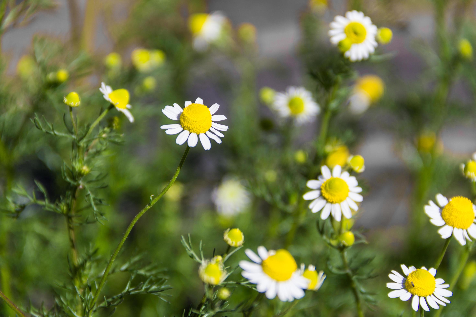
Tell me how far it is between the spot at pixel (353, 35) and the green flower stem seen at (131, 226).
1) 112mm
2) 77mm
1
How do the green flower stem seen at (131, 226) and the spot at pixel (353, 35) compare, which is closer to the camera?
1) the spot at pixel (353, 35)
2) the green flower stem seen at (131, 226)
2
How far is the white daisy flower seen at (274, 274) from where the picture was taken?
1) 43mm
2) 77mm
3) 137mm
3
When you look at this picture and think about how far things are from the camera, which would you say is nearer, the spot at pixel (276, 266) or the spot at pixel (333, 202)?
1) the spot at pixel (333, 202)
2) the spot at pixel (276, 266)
2
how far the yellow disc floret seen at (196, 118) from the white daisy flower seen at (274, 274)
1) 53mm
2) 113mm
1
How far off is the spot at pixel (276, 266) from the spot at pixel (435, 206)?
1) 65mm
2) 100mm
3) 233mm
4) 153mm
1
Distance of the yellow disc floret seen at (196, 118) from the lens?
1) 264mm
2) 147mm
2
